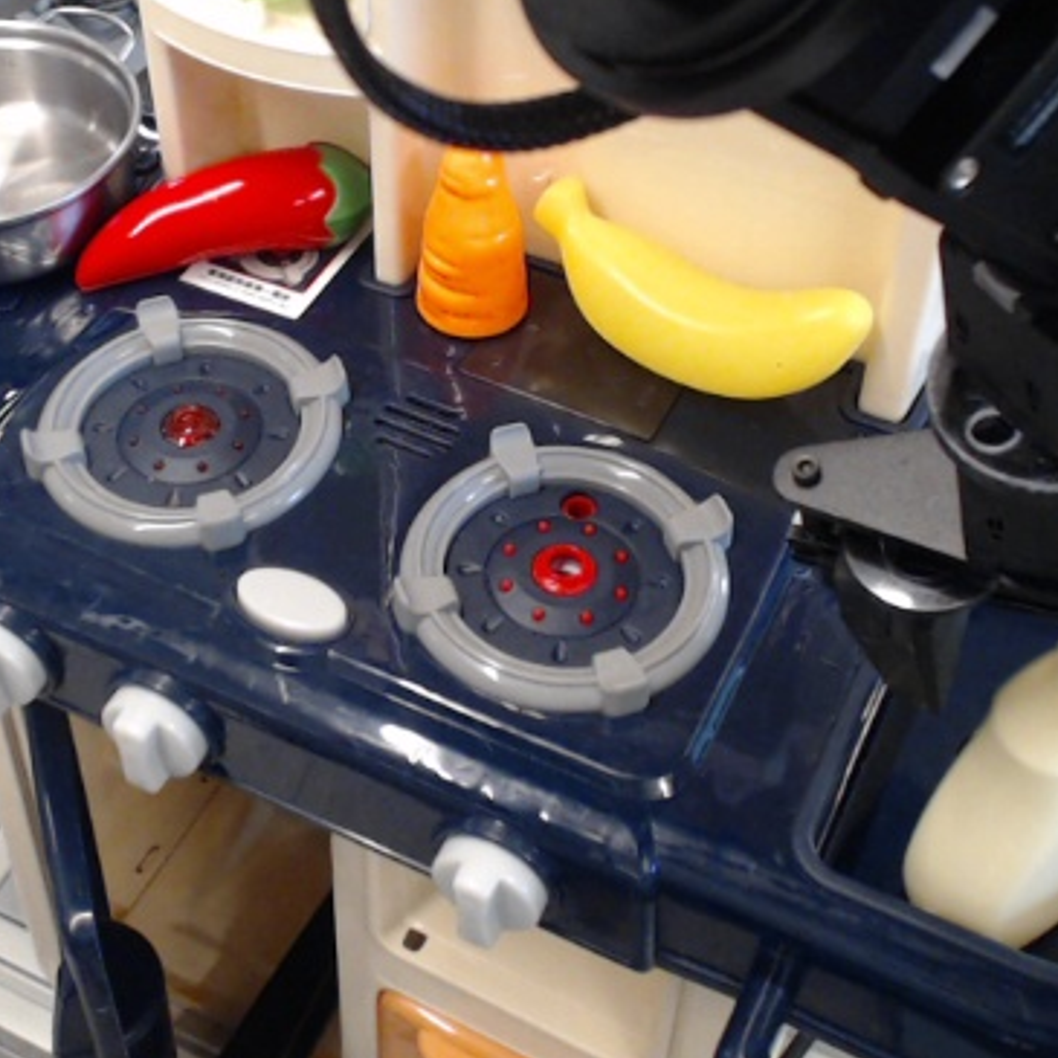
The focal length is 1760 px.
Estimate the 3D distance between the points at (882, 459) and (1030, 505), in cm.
4.3
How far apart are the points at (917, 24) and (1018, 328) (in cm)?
7.4
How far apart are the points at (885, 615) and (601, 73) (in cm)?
18.5
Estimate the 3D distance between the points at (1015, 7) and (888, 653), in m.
0.178
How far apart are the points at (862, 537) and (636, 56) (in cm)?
17.9
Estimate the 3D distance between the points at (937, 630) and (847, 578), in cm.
4.6
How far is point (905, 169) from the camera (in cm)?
19.0
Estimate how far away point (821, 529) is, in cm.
33.6
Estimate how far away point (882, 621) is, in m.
0.332
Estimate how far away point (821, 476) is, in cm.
32.3
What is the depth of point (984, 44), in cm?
19.3
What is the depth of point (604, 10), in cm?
16.3
